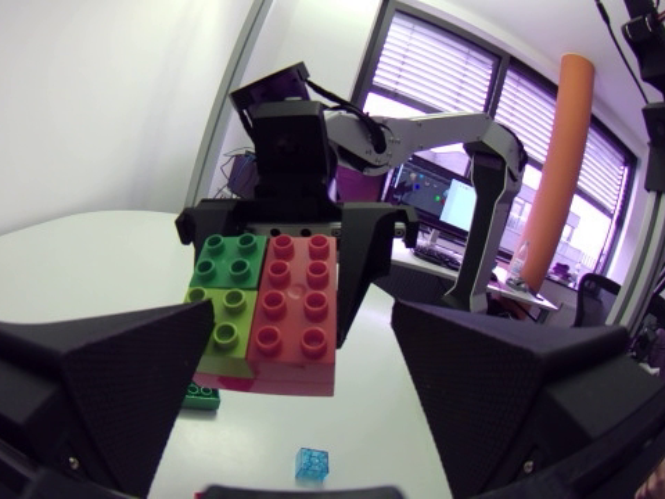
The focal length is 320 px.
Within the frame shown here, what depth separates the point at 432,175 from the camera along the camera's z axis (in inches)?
69.31

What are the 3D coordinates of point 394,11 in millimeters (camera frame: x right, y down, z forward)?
(531, -1798, 1885)

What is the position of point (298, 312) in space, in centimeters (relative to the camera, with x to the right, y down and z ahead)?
(-1.2, 2.4, 11.6)

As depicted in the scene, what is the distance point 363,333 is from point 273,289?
0.547 metres

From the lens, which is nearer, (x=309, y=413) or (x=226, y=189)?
(x=309, y=413)

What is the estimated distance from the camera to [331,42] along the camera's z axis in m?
1.924

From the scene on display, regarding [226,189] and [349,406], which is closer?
[349,406]

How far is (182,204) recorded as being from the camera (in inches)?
51.52

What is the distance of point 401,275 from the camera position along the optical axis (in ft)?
5.081

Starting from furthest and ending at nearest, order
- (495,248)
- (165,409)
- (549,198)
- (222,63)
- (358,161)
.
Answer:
(549,198) → (222,63) → (495,248) → (358,161) → (165,409)

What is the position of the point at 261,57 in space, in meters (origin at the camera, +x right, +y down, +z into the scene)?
(-0.423, -1.191, 1.660)

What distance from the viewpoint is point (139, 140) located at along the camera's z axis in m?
0.827

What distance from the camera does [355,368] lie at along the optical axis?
0.509 metres

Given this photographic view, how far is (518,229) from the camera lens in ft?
8.112

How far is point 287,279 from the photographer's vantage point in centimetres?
12.4

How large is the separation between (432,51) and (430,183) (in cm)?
123.0

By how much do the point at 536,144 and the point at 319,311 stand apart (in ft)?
9.632

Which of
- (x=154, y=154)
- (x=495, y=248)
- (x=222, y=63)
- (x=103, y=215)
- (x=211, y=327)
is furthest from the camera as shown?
(x=222, y=63)

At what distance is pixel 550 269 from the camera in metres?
2.379

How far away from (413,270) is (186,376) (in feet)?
5.056

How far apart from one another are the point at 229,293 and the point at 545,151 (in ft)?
9.909

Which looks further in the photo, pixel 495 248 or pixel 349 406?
pixel 495 248

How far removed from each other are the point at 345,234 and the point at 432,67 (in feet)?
8.353
